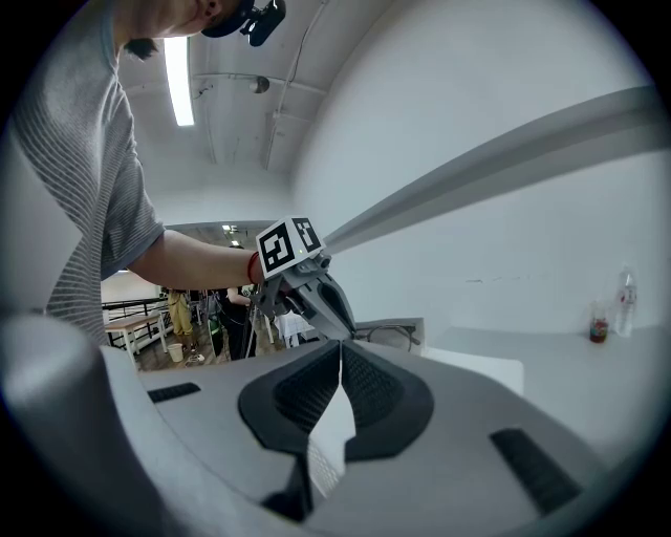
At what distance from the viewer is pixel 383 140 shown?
78.3 centimetres

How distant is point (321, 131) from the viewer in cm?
146.6

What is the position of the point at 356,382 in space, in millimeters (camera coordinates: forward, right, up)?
(84, 12, -73)

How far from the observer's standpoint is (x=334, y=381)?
0.09m

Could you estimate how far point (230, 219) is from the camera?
225.7 centimetres

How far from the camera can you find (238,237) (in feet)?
14.38

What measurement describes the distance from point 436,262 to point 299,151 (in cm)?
254.2

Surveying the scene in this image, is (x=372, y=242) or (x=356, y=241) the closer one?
(x=372, y=242)

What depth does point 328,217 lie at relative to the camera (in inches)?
59.34

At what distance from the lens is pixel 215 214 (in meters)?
2.14

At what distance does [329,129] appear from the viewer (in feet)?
4.29

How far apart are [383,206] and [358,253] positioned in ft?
1.67

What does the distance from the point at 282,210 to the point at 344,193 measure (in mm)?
1870

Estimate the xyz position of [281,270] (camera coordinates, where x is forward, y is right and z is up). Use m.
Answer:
(0.186, -0.069, -0.007)

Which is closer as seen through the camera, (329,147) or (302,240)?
(302,240)

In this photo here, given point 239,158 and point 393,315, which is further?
point 239,158

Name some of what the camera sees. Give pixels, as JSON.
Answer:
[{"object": "glasses", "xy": [396, 334]}]

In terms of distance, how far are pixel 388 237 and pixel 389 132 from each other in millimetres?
656
